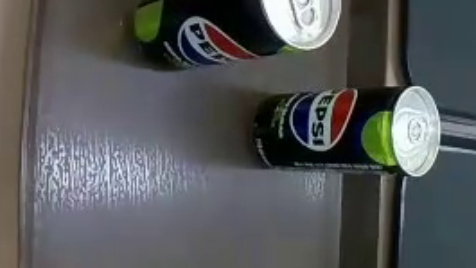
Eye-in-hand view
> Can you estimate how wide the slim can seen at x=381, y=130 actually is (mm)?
Probably around 47 mm.
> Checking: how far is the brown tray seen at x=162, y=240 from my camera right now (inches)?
The brown tray seen at x=162, y=240 sits about 15.1 in away.
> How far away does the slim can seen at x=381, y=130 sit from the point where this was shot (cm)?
It's 34.9 cm away.
